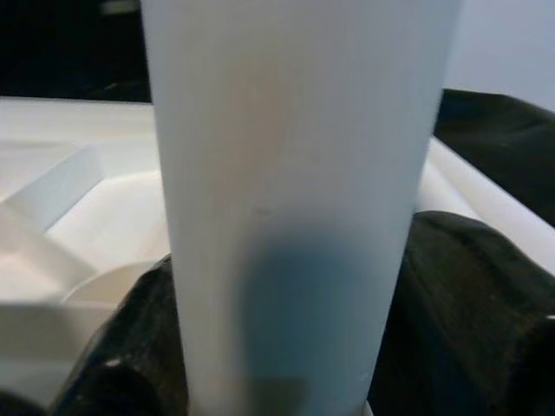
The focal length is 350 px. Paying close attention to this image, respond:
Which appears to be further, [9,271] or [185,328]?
[9,271]

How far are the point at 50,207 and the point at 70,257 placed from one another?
78 mm

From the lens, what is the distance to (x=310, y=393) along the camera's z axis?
5.8 cm

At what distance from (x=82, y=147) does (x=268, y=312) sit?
0.996 ft

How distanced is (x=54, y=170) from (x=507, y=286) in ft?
0.948

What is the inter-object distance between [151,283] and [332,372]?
36mm

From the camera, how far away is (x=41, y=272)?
0.175 m

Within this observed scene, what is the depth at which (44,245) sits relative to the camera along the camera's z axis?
0.599 feet

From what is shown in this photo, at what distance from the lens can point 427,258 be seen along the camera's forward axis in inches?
2.57

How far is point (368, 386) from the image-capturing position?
0.204 feet

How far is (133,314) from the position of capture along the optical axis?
0.060 m

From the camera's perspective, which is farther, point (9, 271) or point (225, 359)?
point (9, 271)

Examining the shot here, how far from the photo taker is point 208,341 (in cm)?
5.5

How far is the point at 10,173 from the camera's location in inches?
9.53

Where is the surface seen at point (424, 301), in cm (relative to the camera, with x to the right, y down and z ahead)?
(2.6, 1.7, 6.2)

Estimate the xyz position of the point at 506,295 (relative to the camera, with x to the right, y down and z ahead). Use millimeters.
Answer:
(36, 14, 55)

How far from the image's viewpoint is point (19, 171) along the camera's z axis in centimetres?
24.8

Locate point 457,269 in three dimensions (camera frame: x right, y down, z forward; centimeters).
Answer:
(3.1, 1.1, 6.1)

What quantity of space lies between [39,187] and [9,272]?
8.4 cm
